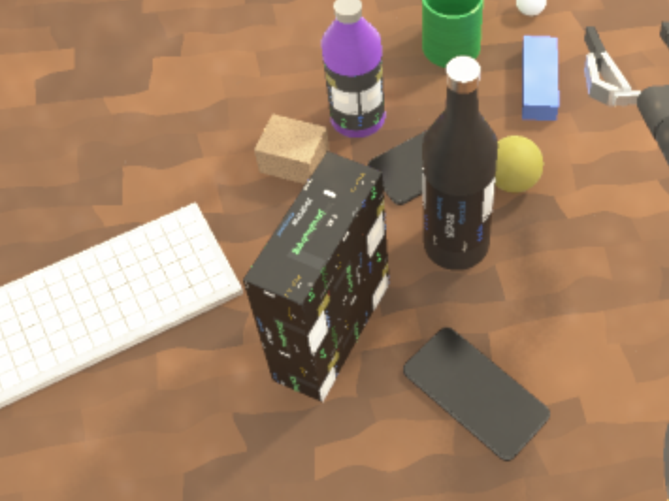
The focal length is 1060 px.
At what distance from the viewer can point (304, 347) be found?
1015mm

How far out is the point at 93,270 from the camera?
3.949 ft

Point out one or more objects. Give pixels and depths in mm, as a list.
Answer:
- box (291, 149): 1233 mm
- phone (477, 392): 1099 mm
- bottle (458, 174): 1027 mm

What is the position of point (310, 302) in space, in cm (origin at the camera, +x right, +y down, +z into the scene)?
(-2.0, 4.5, 95.4)

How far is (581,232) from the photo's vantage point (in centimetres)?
119.8

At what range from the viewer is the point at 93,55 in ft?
4.563

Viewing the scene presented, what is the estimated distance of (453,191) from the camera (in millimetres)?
1052

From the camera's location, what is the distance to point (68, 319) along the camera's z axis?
1174mm

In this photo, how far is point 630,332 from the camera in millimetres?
1128

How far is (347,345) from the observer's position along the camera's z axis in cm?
112.3

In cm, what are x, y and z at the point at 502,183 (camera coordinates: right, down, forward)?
(19.2, -7.7, 119.9)
